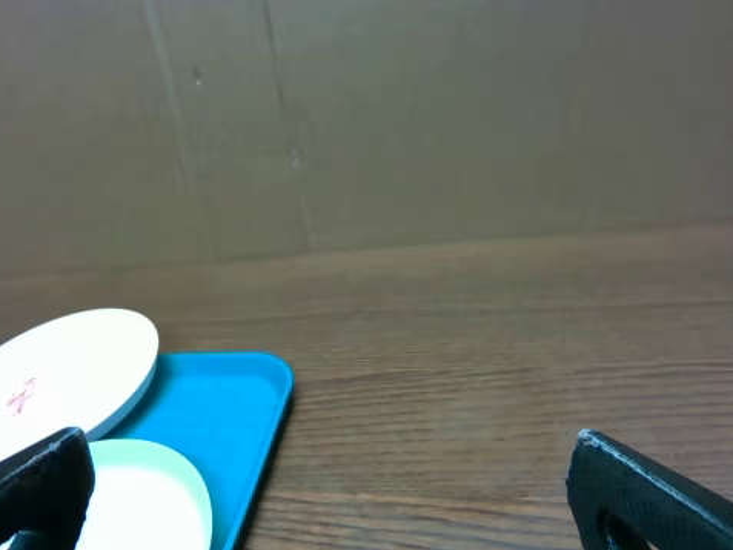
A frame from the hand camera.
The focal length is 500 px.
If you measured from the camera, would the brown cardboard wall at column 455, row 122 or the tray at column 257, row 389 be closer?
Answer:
the tray
